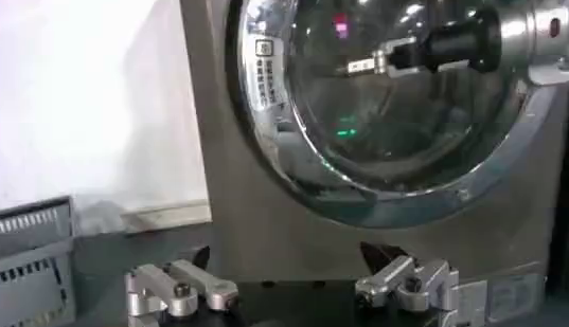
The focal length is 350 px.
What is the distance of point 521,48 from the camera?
36.0 cm

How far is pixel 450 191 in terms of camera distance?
612mm

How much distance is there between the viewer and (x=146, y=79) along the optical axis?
50.30 inches

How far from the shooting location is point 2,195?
1315 millimetres

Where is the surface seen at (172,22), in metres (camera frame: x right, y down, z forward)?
(-0.403, -0.504, 1.244)

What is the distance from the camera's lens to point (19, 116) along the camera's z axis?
49.25 inches

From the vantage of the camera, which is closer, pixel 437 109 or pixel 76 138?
pixel 437 109

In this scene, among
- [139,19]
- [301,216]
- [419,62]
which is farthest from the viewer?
[139,19]

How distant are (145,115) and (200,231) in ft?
1.59

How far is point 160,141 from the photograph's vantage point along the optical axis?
1.33m

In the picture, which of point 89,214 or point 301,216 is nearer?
point 301,216

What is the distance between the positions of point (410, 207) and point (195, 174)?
957 millimetres

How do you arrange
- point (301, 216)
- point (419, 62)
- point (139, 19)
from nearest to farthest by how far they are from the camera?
point (419, 62) → point (301, 216) → point (139, 19)

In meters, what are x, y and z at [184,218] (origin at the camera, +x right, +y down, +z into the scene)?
(-0.402, 0.222, 1.391)

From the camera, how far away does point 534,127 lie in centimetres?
60.2

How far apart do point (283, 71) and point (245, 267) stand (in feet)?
1.13

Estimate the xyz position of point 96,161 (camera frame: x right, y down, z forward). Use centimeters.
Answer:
(-72.4, -0.8, 132.1)

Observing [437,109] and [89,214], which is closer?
[437,109]

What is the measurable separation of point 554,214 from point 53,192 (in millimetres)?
1575

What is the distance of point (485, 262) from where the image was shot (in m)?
0.69

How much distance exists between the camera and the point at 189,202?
139.1 cm

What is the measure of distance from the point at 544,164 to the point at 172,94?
1.14 m

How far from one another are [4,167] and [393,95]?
1.42 m
